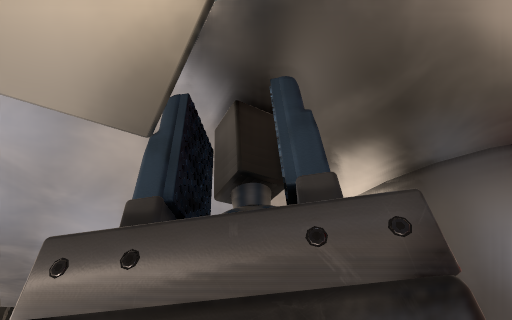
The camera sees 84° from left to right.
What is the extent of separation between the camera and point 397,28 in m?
0.13

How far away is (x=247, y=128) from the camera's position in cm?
14.4

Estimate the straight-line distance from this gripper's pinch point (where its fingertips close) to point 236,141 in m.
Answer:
0.01

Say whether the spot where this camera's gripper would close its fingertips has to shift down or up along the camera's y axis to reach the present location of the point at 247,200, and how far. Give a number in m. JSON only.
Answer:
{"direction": "down", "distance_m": 0.037}

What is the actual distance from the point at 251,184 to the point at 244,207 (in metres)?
0.02

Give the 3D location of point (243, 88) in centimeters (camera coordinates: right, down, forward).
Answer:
(-0.7, -3.8, 15.0)

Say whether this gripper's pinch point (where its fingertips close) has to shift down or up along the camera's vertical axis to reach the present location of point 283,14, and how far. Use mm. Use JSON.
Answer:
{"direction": "up", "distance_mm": 44}

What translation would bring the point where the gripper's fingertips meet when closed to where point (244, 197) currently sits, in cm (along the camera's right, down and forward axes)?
(0.3, 3.6, -0.2)

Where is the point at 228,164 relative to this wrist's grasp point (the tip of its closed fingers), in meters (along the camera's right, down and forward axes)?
(-0.005, 0.021, 0.007)

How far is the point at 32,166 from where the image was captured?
185mm

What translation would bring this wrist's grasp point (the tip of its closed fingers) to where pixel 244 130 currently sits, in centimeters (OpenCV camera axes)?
(0.2, 0.4, 1.2)

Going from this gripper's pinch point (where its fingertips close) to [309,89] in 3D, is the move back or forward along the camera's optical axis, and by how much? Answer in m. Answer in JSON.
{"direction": "forward", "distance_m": 0.025}

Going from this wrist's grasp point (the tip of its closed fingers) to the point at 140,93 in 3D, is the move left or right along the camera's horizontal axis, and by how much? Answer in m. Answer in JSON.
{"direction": "left", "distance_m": 0.022}

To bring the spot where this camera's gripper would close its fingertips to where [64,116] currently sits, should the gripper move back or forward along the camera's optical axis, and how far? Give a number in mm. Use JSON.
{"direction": "forward", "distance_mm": 25}

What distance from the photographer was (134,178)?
0.670 ft

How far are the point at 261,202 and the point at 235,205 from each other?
0.040ft

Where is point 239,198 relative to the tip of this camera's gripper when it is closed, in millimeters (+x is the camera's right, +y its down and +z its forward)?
(0, 36, 0)

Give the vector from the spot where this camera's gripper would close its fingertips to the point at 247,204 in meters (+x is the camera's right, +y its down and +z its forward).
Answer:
(0.004, 0.038, -0.004)

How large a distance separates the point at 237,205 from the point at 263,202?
0.039 ft

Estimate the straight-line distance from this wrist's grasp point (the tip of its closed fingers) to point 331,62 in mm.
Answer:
56
